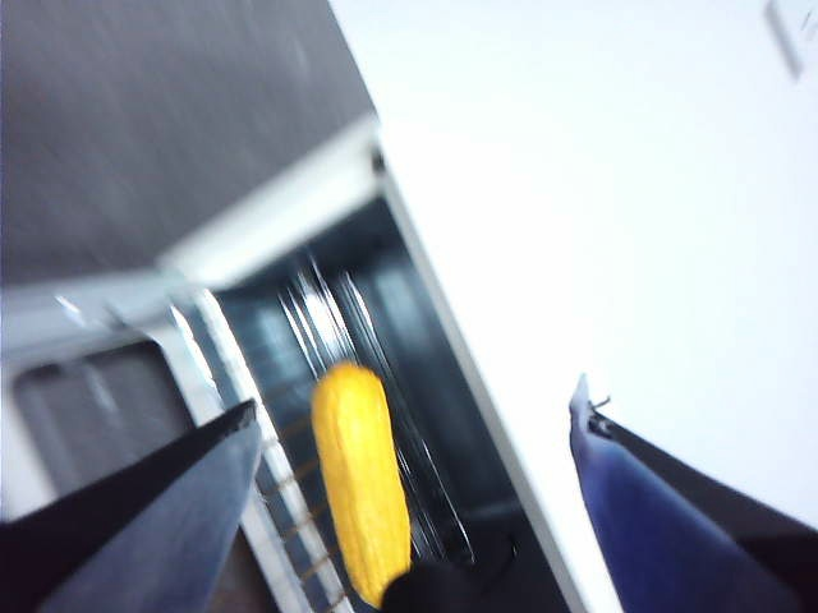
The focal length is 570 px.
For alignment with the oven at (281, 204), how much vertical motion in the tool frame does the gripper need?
Up: 0.9 cm

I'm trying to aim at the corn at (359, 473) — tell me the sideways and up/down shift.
Left: 3.2 cm, then down: 12.6 cm

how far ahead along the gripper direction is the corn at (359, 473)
Roughly 14.4 cm

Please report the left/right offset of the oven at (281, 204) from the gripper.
Left: 7.5 cm

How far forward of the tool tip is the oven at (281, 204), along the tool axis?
Roughly 19.9 cm

